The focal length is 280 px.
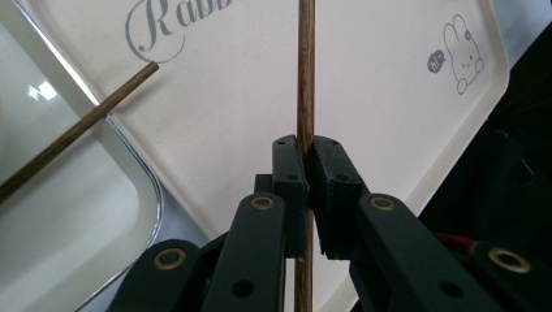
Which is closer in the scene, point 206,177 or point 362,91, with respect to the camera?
point 206,177

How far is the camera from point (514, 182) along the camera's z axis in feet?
1.077

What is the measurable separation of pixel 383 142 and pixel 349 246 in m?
0.171

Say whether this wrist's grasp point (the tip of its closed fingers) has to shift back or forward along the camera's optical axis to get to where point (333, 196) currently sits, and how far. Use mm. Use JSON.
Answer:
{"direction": "back", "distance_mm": 33}

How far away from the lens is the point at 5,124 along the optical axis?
4.63 inches

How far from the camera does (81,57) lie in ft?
0.424

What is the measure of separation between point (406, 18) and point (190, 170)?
0.761 feet

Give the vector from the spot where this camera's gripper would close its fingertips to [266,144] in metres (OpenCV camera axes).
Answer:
(-0.016, -0.009, 0.067)

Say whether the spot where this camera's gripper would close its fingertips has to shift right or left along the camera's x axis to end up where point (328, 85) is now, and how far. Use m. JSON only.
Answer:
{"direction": "right", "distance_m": 0.028}

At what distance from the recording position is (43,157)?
0.395 feet

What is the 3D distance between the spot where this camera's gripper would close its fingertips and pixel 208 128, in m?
0.070

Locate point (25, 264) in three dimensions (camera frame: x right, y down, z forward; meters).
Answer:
(-0.107, 0.046, 0.120)

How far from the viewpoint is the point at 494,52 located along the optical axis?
0.330 metres

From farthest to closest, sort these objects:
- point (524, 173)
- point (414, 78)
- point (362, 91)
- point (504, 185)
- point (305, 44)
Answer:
point (524, 173), point (504, 185), point (414, 78), point (362, 91), point (305, 44)

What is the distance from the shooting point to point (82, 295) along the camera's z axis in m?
0.129

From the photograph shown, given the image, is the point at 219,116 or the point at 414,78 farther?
the point at 414,78

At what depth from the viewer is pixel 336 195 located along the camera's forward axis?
7.9cm

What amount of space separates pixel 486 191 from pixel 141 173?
0.343m

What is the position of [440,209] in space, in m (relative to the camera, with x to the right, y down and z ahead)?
(0.167, 0.055, 0.285)

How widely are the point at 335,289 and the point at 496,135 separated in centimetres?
30.9

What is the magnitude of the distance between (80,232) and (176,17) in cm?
11.8

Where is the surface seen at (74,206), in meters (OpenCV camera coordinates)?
(-0.092, 0.023, 0.129)

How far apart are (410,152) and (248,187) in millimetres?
162

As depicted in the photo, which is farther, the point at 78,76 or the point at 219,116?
the point at 219,116

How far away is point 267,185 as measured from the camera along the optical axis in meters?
0.088

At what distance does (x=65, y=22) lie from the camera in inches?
4.99

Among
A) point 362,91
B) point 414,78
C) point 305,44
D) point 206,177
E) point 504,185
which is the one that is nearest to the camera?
point 305,44
